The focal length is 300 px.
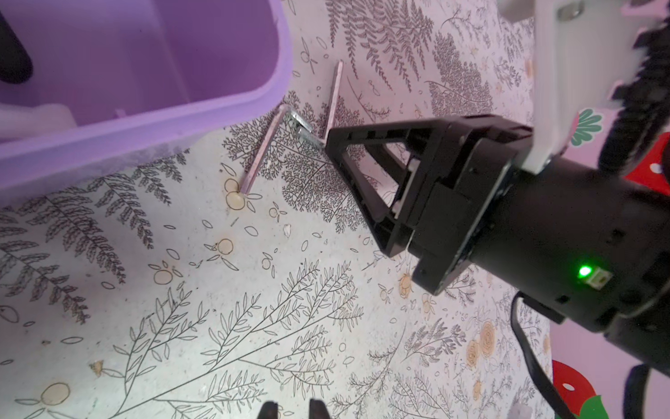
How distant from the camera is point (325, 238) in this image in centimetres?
20.4

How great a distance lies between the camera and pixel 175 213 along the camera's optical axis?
0.138 meters

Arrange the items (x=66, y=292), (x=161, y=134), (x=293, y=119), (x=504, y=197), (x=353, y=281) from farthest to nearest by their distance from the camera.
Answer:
1. (x=353, y=281)
2. (x=293, y=119)
3. (x=504, y=197)
4. (x=66, y=292)
5. (x=161, y=134)

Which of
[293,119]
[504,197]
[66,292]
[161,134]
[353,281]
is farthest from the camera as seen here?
[353,281]

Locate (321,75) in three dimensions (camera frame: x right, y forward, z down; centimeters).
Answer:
(-1.2, 21.7, -8.4)

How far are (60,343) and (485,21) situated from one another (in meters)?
0.514

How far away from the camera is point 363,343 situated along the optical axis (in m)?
0.220

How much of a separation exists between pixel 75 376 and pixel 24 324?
0.027 metres

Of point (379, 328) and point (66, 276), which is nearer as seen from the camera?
point (66, 276)

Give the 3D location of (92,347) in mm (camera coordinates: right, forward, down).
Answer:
(-99, 107, 52)

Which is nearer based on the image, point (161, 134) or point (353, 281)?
point (161, 134)

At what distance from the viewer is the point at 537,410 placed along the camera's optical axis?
1.532ft

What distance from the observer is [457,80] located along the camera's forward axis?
1.194ft

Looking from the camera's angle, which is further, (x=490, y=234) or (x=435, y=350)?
(x=435, y=350)

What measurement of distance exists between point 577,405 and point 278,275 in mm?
665

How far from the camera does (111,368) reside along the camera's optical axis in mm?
111

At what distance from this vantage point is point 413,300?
10.59 inches

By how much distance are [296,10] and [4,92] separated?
163 mm

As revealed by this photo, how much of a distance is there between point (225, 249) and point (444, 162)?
0.112 m

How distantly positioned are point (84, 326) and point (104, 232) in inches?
1.44

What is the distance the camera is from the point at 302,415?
0.574 ft

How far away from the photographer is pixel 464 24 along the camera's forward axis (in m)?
0.389

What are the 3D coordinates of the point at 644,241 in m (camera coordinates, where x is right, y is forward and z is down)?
(0.107, 0.121, 0.011)
